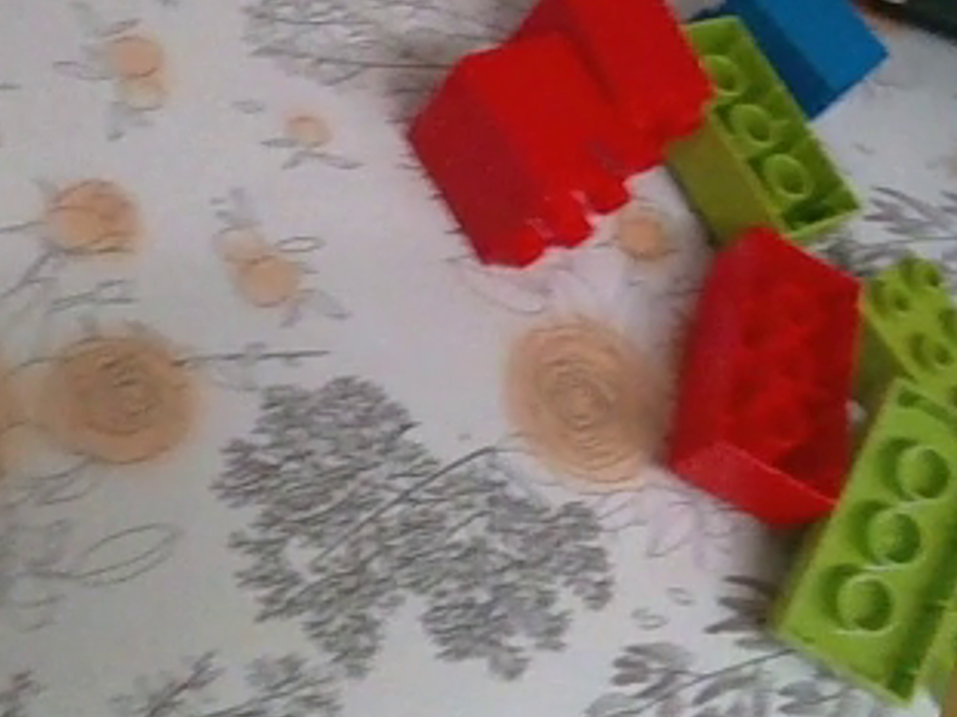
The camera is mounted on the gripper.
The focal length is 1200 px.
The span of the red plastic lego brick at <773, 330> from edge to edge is 4 centimetres.
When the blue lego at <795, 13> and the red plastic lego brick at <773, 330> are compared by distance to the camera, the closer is the red plastic lego brick.
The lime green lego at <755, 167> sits 31 centimetres from the camera.
